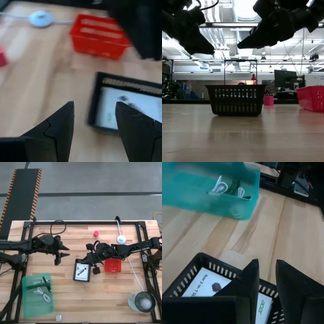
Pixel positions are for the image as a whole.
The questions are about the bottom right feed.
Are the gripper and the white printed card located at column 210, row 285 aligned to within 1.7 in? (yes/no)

No

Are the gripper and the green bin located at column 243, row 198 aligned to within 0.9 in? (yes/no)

No

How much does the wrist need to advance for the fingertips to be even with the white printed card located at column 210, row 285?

About 7.7 cm

